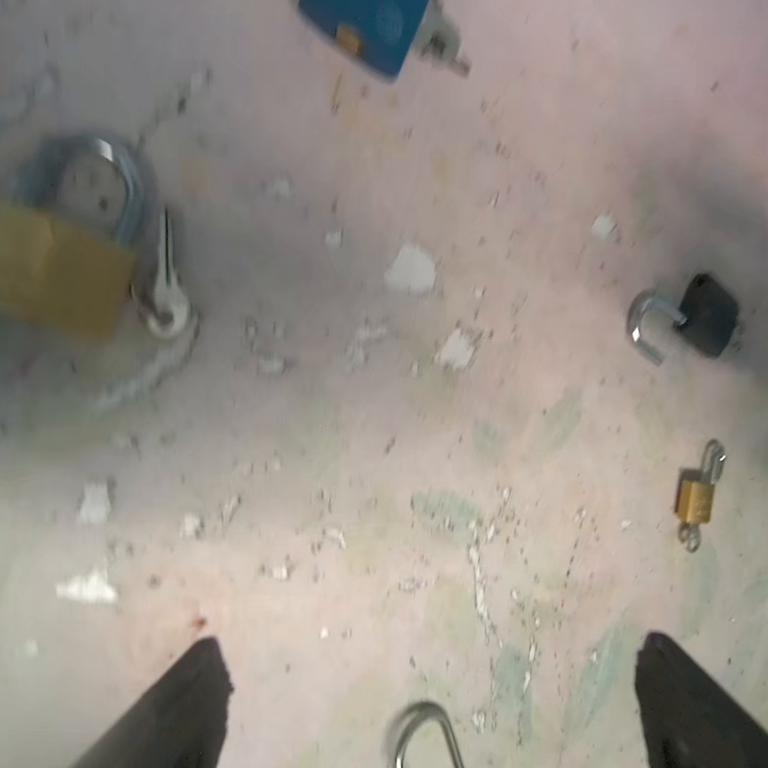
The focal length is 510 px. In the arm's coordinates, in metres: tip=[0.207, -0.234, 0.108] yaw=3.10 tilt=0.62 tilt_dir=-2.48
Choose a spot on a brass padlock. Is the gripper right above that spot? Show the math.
Brass padlock: pixel (48, 272)
Where the gripper would land: (286, 497)
Error right in the picture ≈ -0.064 m
Error up in the picture ≈ 0.071 m
Picture right, in the arm's axes = (cos(yaw), sin(yaw)) = (cos(3.10), sin(3.10)) = (-0.999, 0.042)
Picture up, in the arm's axes = (-sin(yaw), cos(yaw)) = (-0.042, -0.999)
Move = error right × picture right + error up × picture up = -0.064 × (-0.999, 0.042) + 0.071 × (-0.042, -0.999) = (0.061, -0.074) m
New position = tip + move = (0.207, -0.234) + (0.061, -0.074) = (0.268, -0.308) m
Distance to move = √(0.061² + (-0.074)²) = 0.096 m
Lined up (within 0.02 m)? 0.096 ≥ 0.02, so no
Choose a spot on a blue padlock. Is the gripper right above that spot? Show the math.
Blue padlock: pixel (372, 3)
Where the gripper would land: (286, 497)
Error right in the picture ≈ 0.029 m
Error up in the picture ≈ 0.156 m
Picture right, in the arm's axes = (cos(yaw), sin(yaw)) = (cos(3.10), sin(3.10)) = (-0.999, 0.042)
Picture up, in the arm's axes = (-sin(yaw), cos(yaw)) = (-0.042, -0.999)
Move = error right × picture right + error up × picture up = 0.029 × (-0.999, 0.042) + 0.156 × (-0.042, -0.999) = (-0.036, -0.155) m
New position = tip + move = (0.207, -0.234) + (-0.036, -0.155) = (0.171, -0.389) m
Distance to move = √((-0.036)² + (-0.155)²) = 0.159 m
Lined up (within 0.02 m)? 0.159 ≥ 0.02, so no
